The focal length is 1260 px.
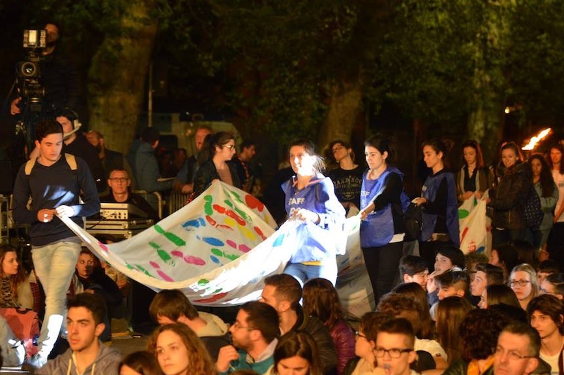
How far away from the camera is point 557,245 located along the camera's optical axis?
1652 centimetres

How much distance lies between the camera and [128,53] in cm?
1850

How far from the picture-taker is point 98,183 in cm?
1319

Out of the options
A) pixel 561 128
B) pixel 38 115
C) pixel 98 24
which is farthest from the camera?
pixel 561 128

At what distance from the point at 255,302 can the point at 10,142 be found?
1606 cm

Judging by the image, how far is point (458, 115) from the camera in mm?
25154

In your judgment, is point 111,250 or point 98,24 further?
point 98,24

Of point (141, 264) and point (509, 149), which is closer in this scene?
point (141, 264)

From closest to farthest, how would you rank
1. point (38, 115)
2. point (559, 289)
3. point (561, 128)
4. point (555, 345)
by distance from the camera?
point (555, 345) → point (559, 289) → point (38, 115) → point (561, 128)

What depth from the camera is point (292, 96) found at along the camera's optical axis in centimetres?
2037

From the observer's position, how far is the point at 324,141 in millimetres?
22393

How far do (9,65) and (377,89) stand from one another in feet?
32.2

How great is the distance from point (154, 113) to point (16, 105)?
12.1m

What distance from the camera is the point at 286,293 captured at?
8.84 meters

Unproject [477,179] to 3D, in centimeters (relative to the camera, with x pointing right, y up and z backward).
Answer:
(229, 9, -1474)

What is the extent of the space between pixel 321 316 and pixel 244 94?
17586 mm

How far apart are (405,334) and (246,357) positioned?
4.59 ft

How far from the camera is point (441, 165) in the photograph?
1302 centimetres

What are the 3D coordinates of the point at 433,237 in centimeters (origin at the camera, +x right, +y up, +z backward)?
(159, -52, -1316)

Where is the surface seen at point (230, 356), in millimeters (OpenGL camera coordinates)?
(-322, -1055, -7875)

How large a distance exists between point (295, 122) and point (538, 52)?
5309mm

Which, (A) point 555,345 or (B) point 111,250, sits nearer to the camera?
(A) point 555,345

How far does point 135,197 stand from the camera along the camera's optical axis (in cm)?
1329
